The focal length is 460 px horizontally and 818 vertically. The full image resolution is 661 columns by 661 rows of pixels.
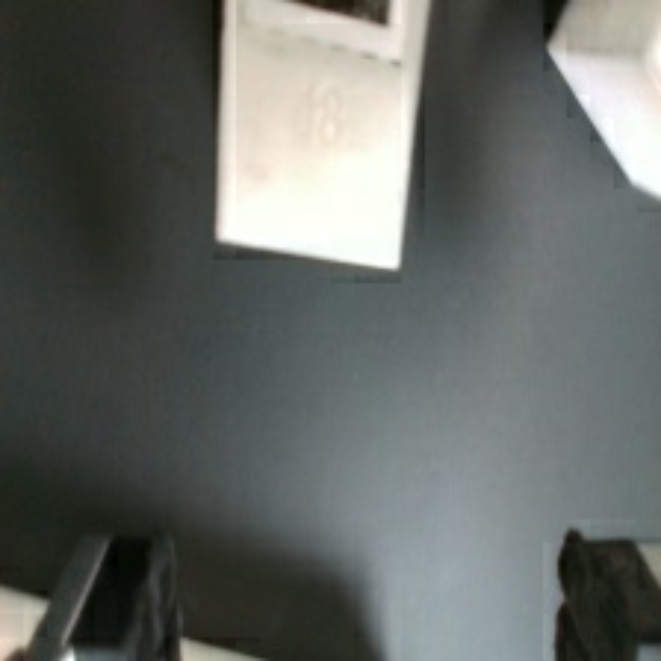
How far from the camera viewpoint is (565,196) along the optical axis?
114mm

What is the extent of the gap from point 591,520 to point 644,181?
0.182ft

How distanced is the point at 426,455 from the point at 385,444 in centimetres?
1.1

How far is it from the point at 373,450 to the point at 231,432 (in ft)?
0.119

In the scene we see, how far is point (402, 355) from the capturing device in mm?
117

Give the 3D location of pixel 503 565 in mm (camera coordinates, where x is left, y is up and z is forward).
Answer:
(-48, -38, 133)

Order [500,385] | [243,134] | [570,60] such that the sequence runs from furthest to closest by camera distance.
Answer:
[500,385] > [570,60] > [243,134]

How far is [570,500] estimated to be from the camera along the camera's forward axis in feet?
0.431

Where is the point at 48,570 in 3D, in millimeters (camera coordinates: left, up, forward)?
(72, -35, 117)

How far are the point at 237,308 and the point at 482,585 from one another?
0.269 ft

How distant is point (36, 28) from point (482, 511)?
4.88 inches

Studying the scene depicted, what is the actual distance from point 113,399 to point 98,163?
0.102 feet

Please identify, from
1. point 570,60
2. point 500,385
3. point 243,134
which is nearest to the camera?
point 243,134

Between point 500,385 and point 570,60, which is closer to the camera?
point 570,60

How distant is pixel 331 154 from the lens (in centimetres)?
7.3

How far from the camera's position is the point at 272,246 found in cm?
7.5

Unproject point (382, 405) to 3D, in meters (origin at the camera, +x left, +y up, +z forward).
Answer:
(-0.012, -0.012, 0.119)

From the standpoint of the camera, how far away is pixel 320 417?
118mm

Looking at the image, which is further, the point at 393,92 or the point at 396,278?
the point at 396,278

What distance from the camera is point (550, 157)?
112 mm

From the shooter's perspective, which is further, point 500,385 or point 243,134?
point 500,385

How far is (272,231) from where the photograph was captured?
74mm

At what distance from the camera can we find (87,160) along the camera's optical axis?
0.329 feet
